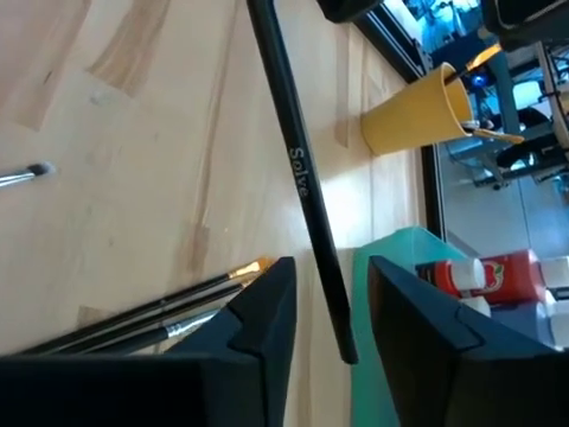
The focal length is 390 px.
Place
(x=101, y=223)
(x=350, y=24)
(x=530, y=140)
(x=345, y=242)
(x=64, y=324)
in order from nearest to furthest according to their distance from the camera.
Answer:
(x=64, y=324) < (x=101, y=223) < (x=345, y=242) < (x=350, y=24) < (x=530, y=140)

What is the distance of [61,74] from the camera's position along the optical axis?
0.22m

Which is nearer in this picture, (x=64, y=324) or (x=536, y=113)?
(x=64, y=324)

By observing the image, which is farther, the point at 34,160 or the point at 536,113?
the point at 536,113

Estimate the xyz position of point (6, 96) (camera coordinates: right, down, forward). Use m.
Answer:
(-0.137, -0.058, 0.195)

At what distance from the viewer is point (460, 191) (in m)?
3.16

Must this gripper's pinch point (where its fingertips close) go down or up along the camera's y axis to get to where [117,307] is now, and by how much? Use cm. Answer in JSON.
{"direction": "down", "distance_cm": 3.3}

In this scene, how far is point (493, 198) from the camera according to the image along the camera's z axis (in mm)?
3773

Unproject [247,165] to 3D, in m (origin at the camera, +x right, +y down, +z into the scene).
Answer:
(-0.029, -0.038, 0.304)

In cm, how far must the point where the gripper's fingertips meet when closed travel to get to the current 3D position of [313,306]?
22.1

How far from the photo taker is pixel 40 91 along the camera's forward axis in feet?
0.68

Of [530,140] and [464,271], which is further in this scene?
[530,140]

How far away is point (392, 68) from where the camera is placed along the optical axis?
1.856 feet

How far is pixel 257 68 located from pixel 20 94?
7.50 inches

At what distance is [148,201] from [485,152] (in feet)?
11.47

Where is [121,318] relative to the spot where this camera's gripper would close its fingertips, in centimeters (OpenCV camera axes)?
(-10.1, 3.8, 9.8)

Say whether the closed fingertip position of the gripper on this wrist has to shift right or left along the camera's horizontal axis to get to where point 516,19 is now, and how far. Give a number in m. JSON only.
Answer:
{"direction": "right", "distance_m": 0.070}

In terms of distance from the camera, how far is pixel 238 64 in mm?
324

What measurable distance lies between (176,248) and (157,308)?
0.126 feet

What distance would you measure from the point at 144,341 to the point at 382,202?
313mm

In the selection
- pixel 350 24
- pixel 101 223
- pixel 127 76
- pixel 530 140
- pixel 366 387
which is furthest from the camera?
pixel 530 140

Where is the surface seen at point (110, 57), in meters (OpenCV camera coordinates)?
(-0.107, -0.096, 0.240)

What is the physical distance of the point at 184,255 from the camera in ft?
0.81

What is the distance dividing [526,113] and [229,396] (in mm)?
3844

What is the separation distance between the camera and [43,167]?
0.649 feet

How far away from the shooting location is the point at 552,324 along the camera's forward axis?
311 mm

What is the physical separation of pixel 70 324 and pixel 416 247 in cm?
28.5
